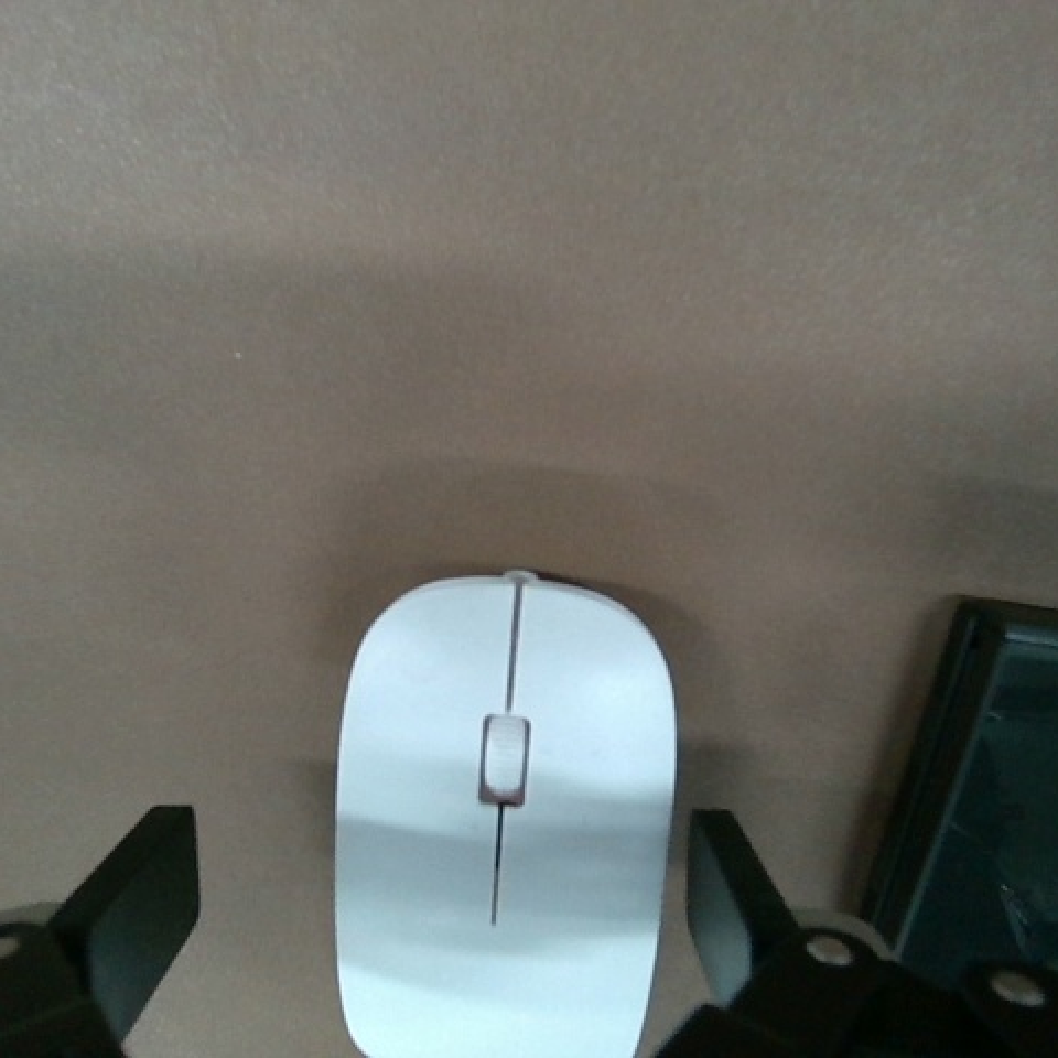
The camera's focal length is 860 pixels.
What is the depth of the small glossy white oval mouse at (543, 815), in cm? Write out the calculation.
True size: about 5.4 cm
Endpoints: (338, 815), (668, 815)
Apparent size = 668 - 338 = 330 px
Depth = focal length * true size / apparent size = 860 * 5.4 / 330 = 14.1 cm
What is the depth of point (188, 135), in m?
0.133
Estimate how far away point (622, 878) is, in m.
0.138
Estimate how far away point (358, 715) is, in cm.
13.7
